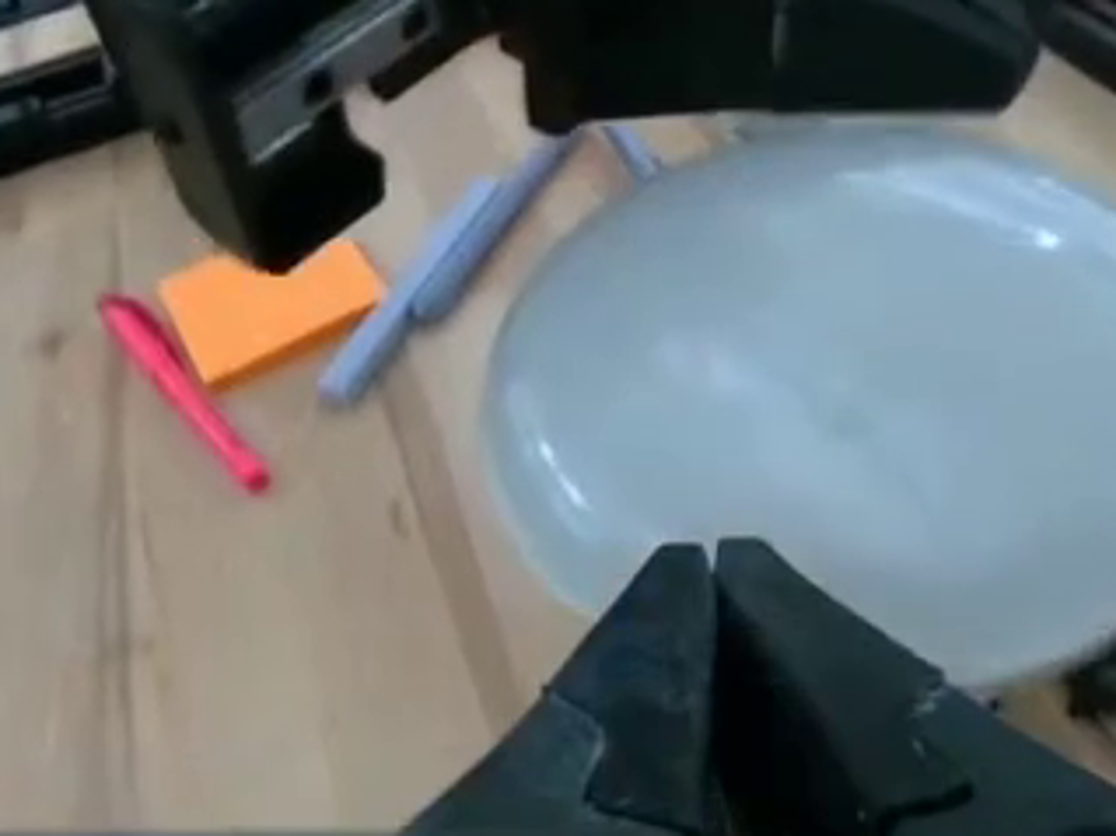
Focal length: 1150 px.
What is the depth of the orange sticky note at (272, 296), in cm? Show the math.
True size ≈ 7.3 cm
Endpoints: (183, 338), (360, 256)
Size in the image = √((360 − 183)² + (338 − 256)²) = 195 px
Depth = focal length × true size ÷ size in the image = 1150 × 7.3 ÷ 195 = 43.1 cm
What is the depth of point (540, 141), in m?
0.496
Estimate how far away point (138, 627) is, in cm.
34.4
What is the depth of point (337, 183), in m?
0.192
